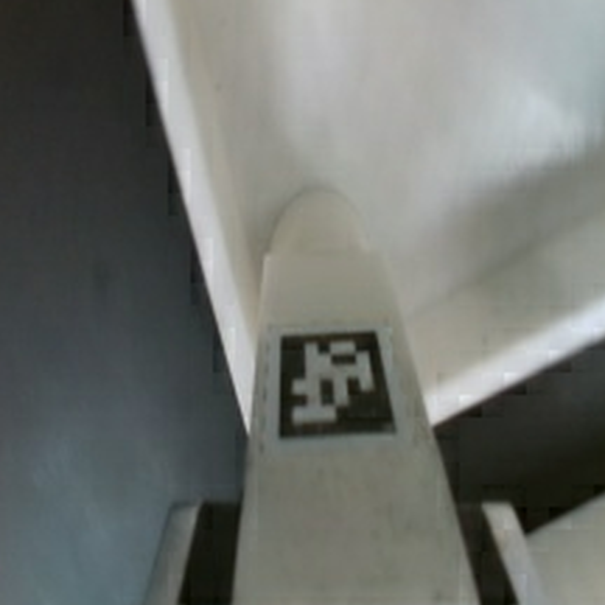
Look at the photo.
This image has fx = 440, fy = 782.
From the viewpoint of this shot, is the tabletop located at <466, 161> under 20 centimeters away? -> Yes.
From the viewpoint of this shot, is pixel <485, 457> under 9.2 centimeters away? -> No.
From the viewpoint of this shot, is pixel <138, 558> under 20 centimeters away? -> Yes.
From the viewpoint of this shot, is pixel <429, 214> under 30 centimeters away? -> Yes.
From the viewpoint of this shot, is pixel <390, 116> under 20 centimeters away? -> Yes.
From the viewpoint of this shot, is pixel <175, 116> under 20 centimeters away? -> Yes.
